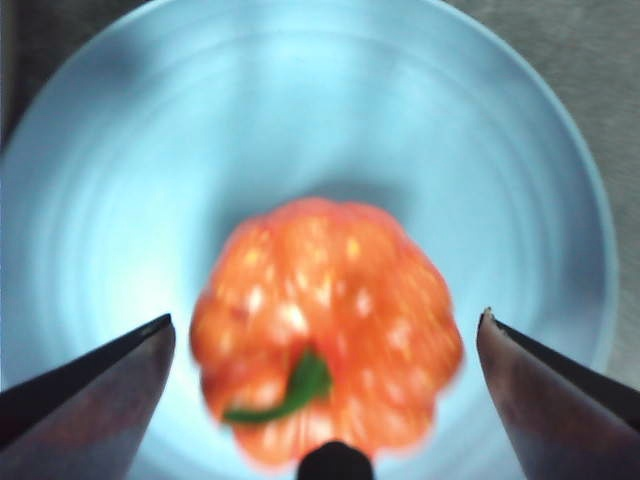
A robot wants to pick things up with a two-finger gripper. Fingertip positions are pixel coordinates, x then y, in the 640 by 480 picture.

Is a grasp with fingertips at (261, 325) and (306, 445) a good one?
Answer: Yes

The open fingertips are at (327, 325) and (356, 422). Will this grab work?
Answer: No

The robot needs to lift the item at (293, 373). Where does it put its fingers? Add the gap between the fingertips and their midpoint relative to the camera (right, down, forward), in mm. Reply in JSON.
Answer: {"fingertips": [[266, 332], [293, 445]], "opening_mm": 29, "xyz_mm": [-12, 37, 110]}

